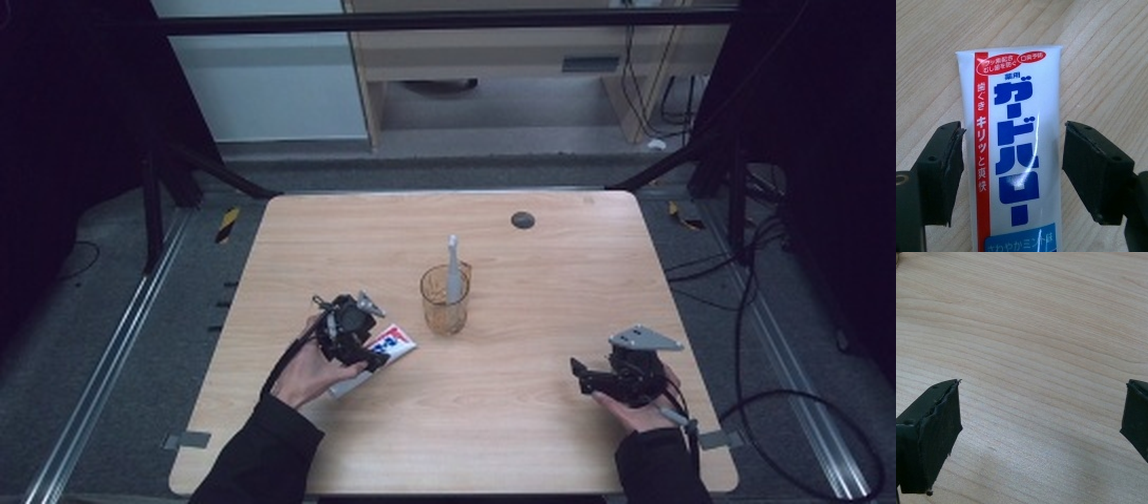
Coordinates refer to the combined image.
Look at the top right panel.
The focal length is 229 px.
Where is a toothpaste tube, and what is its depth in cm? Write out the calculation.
Position in the image: (1008, 152)
Edge pixels: (968, 148), (1058, 148)
Size in pixels = 1058 - 968 = 90 px
True size ≈ 4.3 cm
Distance = focal length * true size / size in pixels = 229 * 4.3 / 90 = 10.9 cm
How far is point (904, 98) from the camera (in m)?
0.140
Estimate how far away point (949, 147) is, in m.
0.082
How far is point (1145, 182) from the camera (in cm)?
6.5
